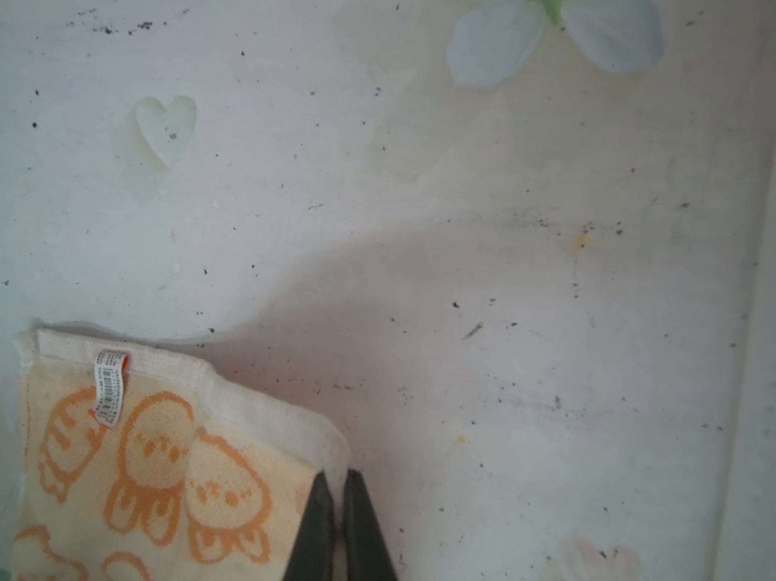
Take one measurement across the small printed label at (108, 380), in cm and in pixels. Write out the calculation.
Real span ≈ 3.9 cm
Endpoints: (103, 425), (112, 351)
Span in pixels = sqrt((112 - 103)^2 + (425 - 351)^2) = 75 px
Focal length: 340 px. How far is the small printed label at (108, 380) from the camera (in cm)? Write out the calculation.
Depth = focal length * real span / span in pixels = 340 * 3.9 / 75 = 17.7 cm
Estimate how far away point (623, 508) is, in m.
0.157
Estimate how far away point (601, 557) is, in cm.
16.0
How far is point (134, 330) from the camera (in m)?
0.183
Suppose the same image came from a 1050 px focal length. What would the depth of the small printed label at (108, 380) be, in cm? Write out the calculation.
Depth = focal length * real span / span in pixels = 1050 * 3.9 / 75 = 54.6 cm
